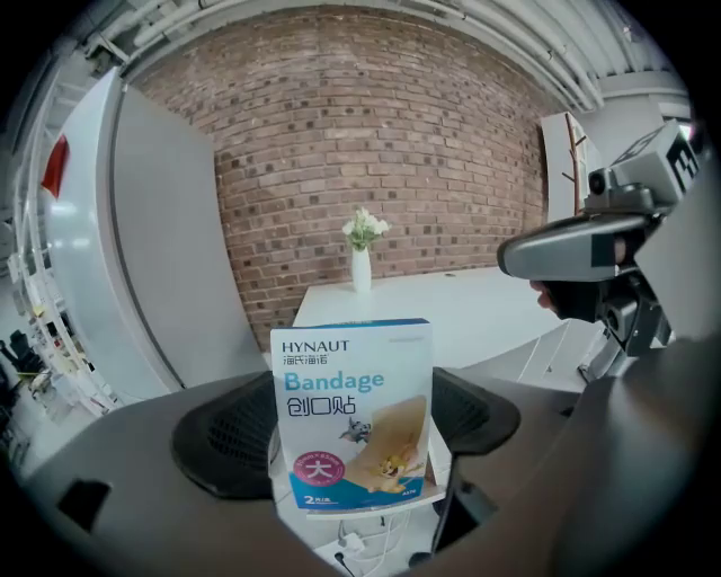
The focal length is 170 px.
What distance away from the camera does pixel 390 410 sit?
0.074 meters

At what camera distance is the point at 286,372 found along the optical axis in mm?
73

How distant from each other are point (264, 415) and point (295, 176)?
84.5 cm

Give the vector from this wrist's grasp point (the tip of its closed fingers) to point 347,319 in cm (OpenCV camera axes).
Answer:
(-4.2, 4.4, 42.5)

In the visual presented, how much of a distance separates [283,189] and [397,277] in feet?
2.275

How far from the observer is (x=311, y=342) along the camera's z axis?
0.246 feet

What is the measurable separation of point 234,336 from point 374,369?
0.815 meters

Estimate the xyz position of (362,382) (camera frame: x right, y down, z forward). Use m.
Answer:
(0.002, 0.046, 0.077)

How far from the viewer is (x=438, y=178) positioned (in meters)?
0.738

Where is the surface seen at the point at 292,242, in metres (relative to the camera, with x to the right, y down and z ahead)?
(-0.310, -0.218, 0.756)

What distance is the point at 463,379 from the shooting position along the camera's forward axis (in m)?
0.061

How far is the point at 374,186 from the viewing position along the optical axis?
718 mm

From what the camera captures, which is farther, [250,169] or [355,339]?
[250,169]

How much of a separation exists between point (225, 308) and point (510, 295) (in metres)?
1.204

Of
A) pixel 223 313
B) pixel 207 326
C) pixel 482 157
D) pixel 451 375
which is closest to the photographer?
pixel 451 375

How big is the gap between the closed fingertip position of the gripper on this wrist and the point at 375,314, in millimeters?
440

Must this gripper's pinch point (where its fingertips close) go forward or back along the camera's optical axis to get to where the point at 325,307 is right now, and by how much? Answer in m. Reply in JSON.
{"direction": "forward", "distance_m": 0.515}

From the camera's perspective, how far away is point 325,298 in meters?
0.703

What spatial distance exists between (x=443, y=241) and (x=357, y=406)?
3.193 ft

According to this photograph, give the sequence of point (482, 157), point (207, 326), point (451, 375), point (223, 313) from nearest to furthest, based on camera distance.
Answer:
point (451, 375), point (207, 326), point (223, 313), point (482, 157)

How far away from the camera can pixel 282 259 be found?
2.547ft

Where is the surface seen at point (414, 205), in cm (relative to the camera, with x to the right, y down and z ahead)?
(27.7, -41.6, 77.4)

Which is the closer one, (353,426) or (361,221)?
(353,426)

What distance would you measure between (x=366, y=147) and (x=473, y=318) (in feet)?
2.716

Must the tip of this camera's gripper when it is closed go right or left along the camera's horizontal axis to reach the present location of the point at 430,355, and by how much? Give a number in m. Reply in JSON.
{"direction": "right", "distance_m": 0.030}

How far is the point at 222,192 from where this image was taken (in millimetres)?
609

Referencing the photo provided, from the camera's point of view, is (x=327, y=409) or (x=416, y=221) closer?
(x=327, y=409)
